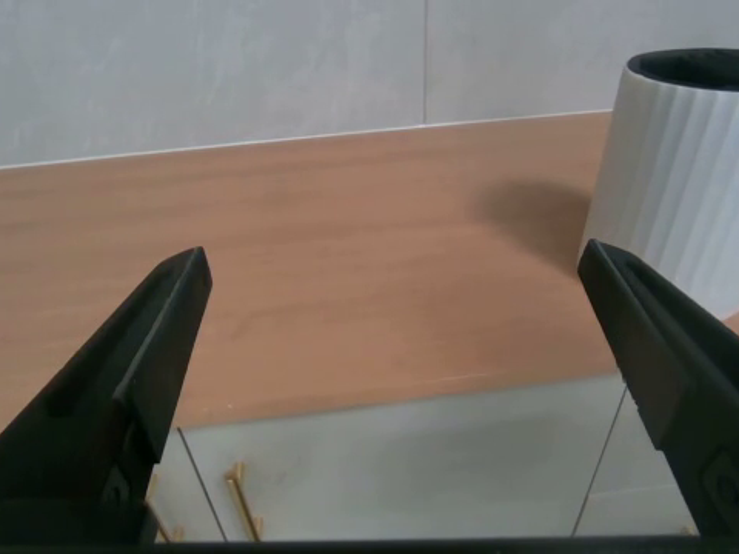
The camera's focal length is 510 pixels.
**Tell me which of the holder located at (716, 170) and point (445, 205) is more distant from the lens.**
Comparing point (445, 205) and the holder located at (716, 170), the more distant object is point (445, 205).

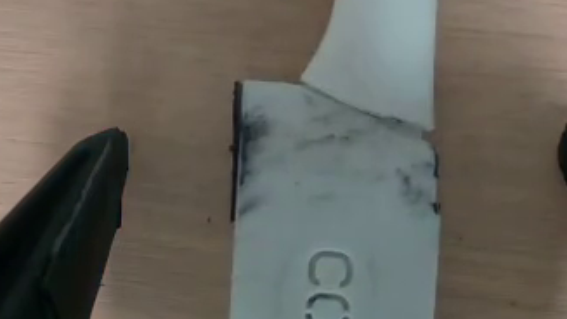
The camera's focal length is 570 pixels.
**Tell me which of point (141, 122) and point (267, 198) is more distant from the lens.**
Comparing point (267, 198) and point (141, 122), the more distant object is point (141, 122).

